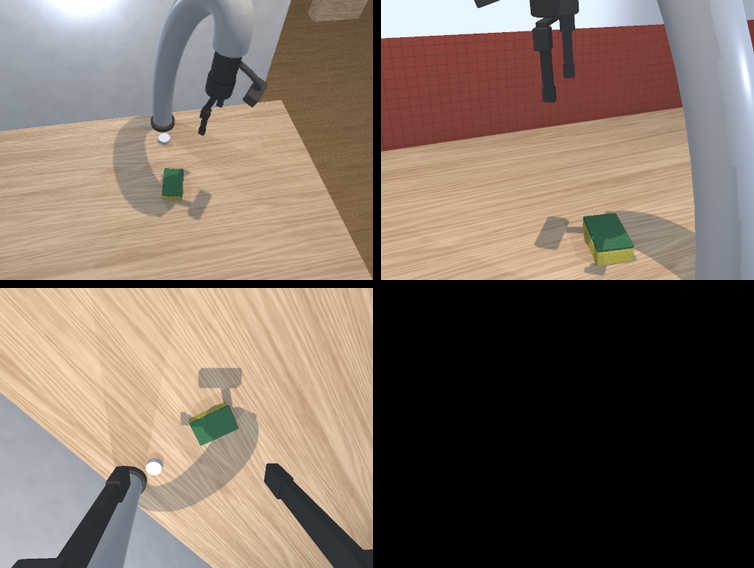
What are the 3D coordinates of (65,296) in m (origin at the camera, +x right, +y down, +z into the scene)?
(-0.226, -0.246, 0.336)

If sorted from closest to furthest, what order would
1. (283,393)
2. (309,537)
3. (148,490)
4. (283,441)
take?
(283,393) → (283,441) → (148,490) → (309,537)

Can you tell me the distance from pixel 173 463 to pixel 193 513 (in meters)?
0.192

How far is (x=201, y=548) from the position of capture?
615 millimetres

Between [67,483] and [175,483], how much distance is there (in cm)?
38.0

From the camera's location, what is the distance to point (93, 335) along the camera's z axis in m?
0.362

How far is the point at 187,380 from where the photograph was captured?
1.325 feet

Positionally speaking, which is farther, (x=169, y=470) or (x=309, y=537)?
(x=309, y=537)

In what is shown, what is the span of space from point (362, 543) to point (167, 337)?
3.104ft

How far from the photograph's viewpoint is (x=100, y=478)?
2.402 ft

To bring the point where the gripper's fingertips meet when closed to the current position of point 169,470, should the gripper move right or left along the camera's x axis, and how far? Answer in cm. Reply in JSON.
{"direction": "left", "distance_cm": 5.5}

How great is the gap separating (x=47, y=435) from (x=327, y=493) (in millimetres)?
957

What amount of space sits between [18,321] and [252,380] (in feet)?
1.600

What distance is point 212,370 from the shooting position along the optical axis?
1.308 feet

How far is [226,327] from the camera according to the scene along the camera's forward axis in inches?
14.52

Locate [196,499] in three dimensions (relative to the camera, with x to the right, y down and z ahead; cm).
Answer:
(2.9, 21.2, 53.4)

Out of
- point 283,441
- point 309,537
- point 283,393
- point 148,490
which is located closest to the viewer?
point 283,393

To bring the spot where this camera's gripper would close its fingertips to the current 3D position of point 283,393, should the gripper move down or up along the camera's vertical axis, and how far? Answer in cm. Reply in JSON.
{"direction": "up", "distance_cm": 11.6}

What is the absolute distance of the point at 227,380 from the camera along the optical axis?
1.340 ft

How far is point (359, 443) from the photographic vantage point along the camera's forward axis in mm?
490

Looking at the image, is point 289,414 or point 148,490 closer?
point 289,414

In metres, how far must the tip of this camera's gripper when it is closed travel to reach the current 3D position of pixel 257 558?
0.724

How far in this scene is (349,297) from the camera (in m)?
0.359

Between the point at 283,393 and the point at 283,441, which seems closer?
the point at 283,393

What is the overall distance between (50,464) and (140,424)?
1.288 ft

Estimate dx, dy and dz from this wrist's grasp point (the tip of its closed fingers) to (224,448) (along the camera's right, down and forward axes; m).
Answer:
(0.093, 0.021, 0.343)

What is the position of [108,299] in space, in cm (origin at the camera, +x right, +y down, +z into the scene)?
(-14.8, -24.4, 34.1)
